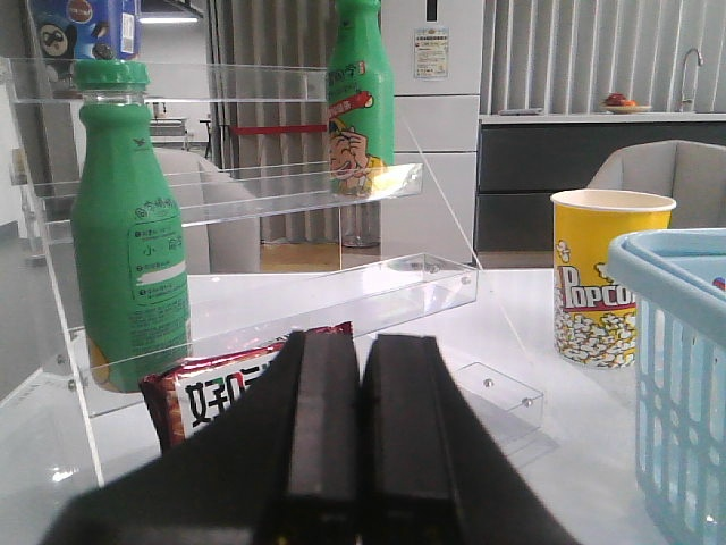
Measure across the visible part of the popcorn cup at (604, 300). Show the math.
Real size ≈ 19.8 cm
Opposite edges: (599, 367), (614, 190)
Size in the image = √((614 - 599)² + (367 - 190)²) = 178 px
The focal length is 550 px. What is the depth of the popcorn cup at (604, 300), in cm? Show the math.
Distance from the camera = focal length × real size / size in the image = 550 × 19.8 / 178 = 61.2 cm
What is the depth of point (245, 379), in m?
0.34
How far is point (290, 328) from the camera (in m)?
0.39
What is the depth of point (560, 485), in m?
0.42
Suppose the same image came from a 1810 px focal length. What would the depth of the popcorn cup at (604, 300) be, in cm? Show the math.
Distance from the camera = focal length × real size / size in the image = 1810 × 19.8 / 178 = 201.3 cm
